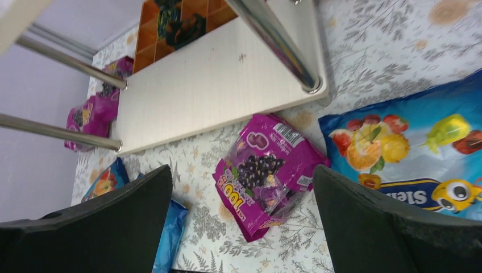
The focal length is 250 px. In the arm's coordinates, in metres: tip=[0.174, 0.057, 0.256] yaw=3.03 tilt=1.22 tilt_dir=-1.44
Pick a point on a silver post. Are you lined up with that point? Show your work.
Silver post: pixel (253, 11)
Where the gripper would land if lowered straight down: (339, 191)
Error right in the picture ~ -0.002 m
Error up in the picture ~ 0.135 m
Picture right, in the arm's axes = (cos(yaw), sin(yaw)) = (cos(3.03), sin(3.03)) = (-0.994, 0.111)
Picture up, in the arm's axes = (-sin(yaw), cos(yaw)) = (-0.111, -0.994)
Move = error right * picture right + error up * picture up = -0.002 * (-0.994, 0.111) + 0.135 * (-0.111, -0.994) = (-0.013, -0.134) m
Goal = tip + move = (0.174, 0.057) + (-0.013, -0.134) = (0.161, -0.077) m
Length of the move = sqrt((-0.013)**2 + (-0.134)**2) = 0.135 m
Lined up (within 0.02 m)? 0.135 >= 0.02, so no
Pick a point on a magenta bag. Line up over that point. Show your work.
Magenta bag: pixel (263, 174)
Where the gripper would land if lowered straight down: (339, 191)
Error right in the picture ~ -0.086 m
Error up in the picture ~ 0.023 m
Picture right, in the arm's axes = (cos(yaw), sin(yaw)) = (cos(3.03), sin(3.03)) = (-0.994, 0.111)
Picture up, in the arm's axes = (-sin(yaw), cos(yaw)) = (-0.111, -0.994)
Move = error right * picture right + error up * picture up = -0.086 * (-0.994, 0.111) + 0.023 * (-0.111, -0.994) = (0.083, -0.032) m
Goal = tip + move = (0.174, 0.057) + (0.083, -0.032) = (0.257, 0.025) m
Length of the move = sqrt(0.083**2 + (-0.032)**2) = 0.089 m
Already lined up (within 0.02 m)? 0.089 >= 0.02, so no
